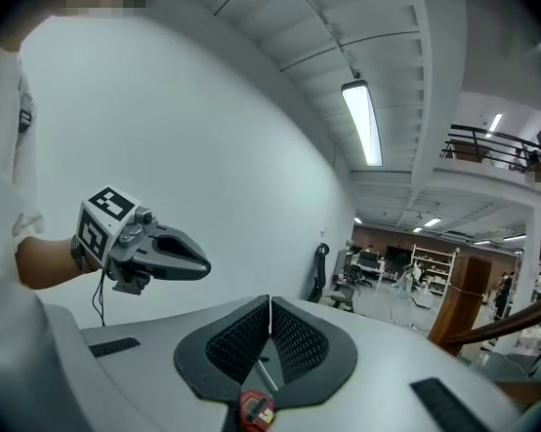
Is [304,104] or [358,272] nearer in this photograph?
[304,104]

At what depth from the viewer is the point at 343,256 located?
257.9cm

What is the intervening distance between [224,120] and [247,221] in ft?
2.03

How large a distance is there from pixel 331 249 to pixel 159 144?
2.41 m

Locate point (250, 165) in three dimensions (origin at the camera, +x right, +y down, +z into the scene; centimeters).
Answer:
(-12.6, -32.1, 90.5)

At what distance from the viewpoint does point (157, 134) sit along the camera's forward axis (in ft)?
1.67

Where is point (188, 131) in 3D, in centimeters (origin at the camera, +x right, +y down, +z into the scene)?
(-38.9, -41.0, 60.5)

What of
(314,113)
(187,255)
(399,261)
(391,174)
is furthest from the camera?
(399,261)

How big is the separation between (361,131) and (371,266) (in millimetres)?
4967

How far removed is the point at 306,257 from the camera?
1608 mm

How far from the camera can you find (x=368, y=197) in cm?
365.7

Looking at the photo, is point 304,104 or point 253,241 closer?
point 253,241

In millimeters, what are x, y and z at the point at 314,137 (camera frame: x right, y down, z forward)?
(470, -836, 1444)

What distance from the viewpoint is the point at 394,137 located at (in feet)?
4.48

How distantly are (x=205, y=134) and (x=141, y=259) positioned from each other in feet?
2.35

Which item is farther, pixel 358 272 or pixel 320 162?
pixel 358 272

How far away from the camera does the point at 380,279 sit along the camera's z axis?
171.64 inches

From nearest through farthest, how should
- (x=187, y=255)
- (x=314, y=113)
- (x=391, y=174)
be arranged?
(x=187, y=255) < (x=314, y=113) < (x=391, y=174)

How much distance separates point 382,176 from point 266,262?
2536 mm

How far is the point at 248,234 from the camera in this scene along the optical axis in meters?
0.96

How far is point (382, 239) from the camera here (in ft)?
16.19

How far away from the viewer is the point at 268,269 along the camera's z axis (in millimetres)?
1150

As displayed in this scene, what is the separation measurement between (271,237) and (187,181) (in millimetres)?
716
